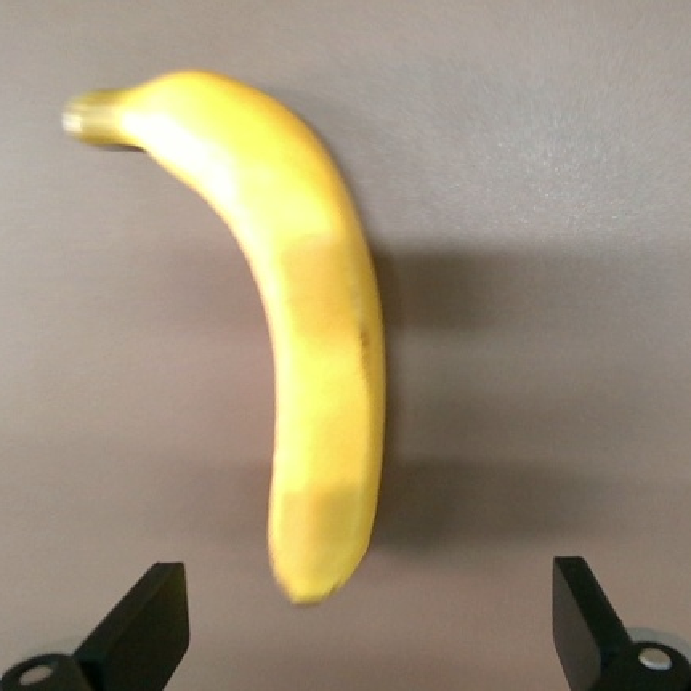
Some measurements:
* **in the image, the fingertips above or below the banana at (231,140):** below
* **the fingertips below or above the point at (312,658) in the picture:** above
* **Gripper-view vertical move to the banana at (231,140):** up
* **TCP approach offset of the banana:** 2.9 cm
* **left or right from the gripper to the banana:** left
